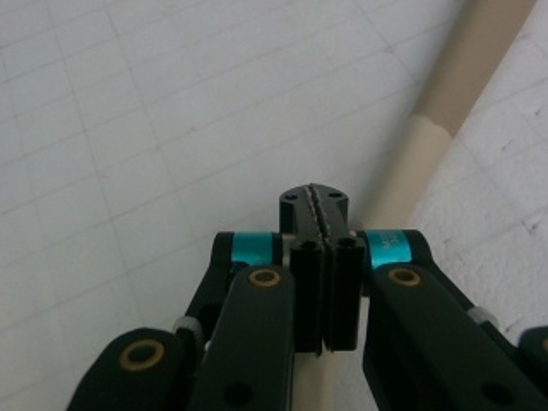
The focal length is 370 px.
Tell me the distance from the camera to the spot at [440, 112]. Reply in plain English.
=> The camera sees the spot at [440, 112] at a depth of 129 millimetres.
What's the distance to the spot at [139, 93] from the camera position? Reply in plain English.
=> As far as I can tell, the spot at [139, 93] is 143 millimetres from the camera.
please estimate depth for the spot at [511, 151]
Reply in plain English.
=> The camera's distance to the spot at [511, 151] comes out to 123 millimetres.
